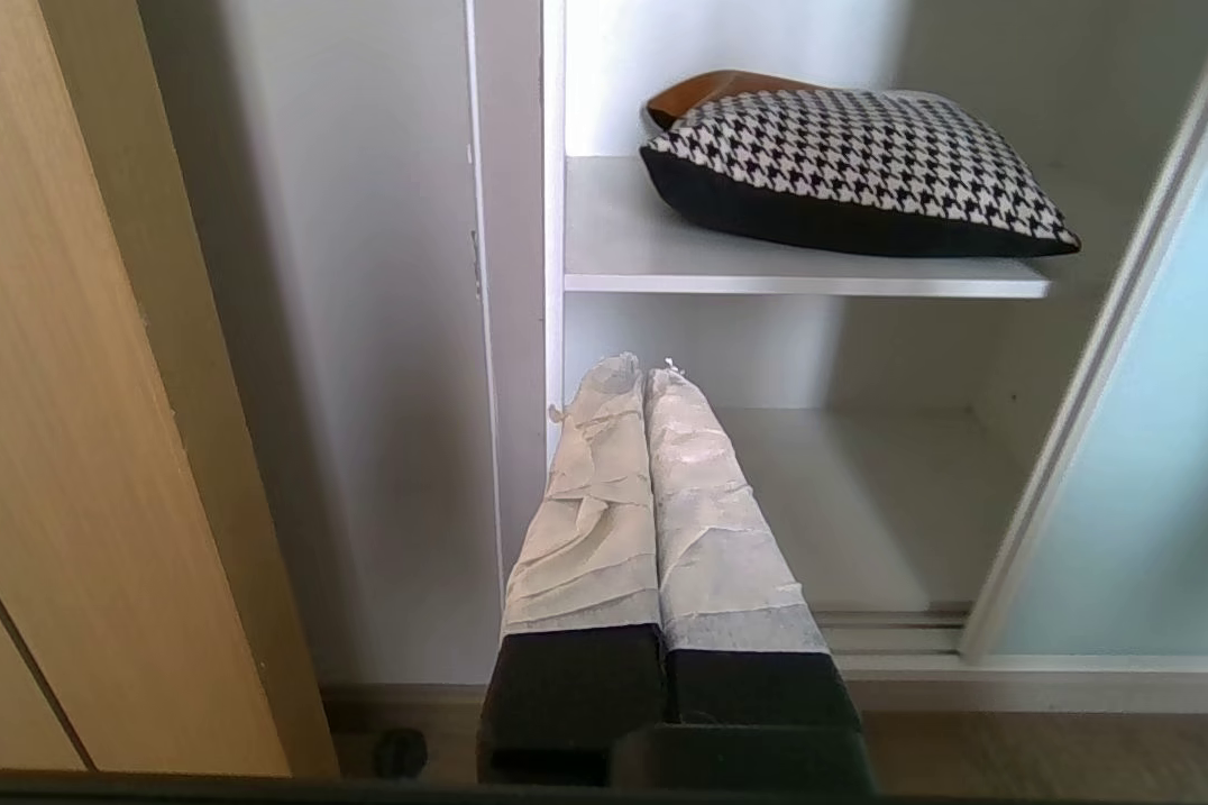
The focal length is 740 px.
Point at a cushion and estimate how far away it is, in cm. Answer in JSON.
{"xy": [857, 168], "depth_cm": 70.5}
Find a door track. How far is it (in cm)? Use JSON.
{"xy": [891, 628], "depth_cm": 92.2}
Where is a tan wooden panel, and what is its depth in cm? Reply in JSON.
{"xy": [15, 394], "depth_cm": 30.4}
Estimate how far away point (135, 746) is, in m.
0.459
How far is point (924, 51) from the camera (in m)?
1.014
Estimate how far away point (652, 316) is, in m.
1.204
